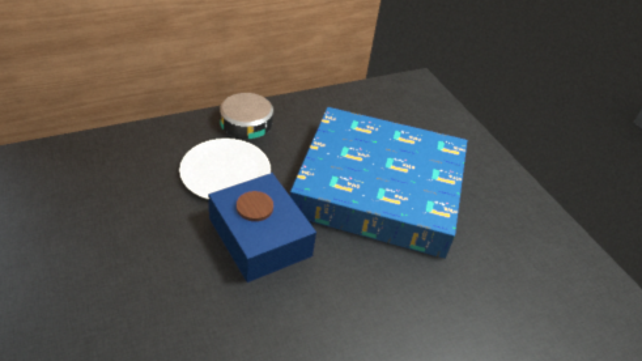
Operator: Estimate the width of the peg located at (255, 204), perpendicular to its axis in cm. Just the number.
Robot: 4.8
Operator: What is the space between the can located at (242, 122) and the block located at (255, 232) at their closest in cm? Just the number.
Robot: 12.5
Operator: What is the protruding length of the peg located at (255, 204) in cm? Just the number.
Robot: 0.6
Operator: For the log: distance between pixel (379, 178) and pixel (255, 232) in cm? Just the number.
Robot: 19.9
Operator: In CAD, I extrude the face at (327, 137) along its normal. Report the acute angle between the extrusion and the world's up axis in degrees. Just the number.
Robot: 0
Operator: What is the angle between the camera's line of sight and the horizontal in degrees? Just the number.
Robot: 44
